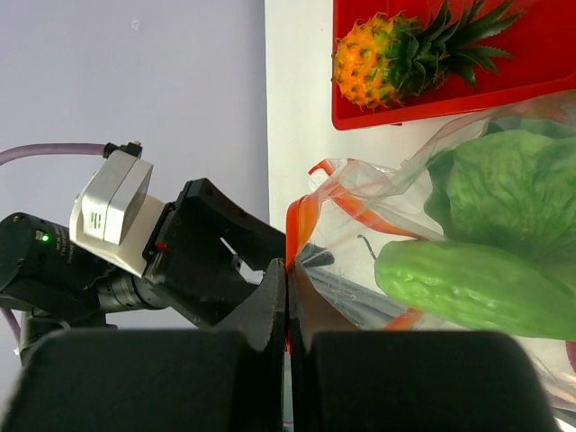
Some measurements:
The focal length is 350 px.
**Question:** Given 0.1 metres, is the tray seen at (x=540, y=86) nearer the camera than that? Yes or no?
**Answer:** No

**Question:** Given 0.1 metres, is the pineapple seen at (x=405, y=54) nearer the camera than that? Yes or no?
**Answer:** No

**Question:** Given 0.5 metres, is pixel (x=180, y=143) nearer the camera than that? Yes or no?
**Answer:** No

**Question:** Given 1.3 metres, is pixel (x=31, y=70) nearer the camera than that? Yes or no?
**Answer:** Yes

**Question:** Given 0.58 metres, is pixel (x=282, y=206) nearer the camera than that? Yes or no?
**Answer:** No

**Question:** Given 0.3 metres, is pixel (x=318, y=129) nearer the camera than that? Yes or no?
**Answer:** No

